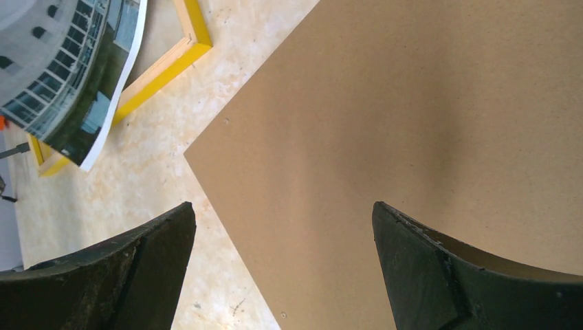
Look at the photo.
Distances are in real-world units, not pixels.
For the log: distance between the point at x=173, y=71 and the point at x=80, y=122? 6.4 inches.
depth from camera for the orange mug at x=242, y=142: No orange mug in this image.
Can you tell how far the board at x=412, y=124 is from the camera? 8.3 inches.
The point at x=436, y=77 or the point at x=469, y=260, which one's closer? The point at x=469, y=260.
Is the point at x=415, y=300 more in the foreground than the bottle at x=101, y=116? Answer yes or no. Can't see any bottle.
